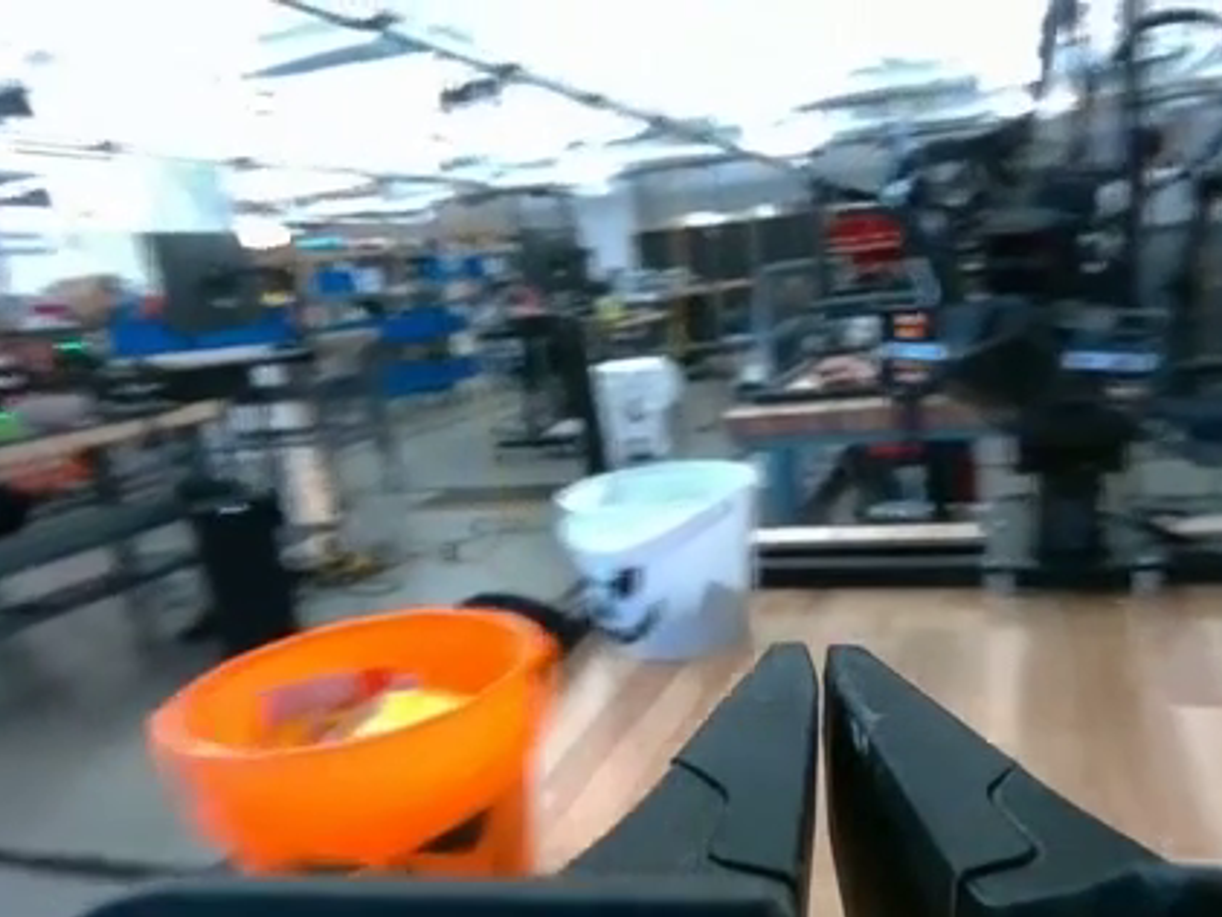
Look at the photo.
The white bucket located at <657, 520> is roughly 12.2 centimetres across.
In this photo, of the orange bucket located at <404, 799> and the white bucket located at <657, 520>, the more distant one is the white bucket.
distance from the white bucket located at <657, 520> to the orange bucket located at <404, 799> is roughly 29.7 centimetres
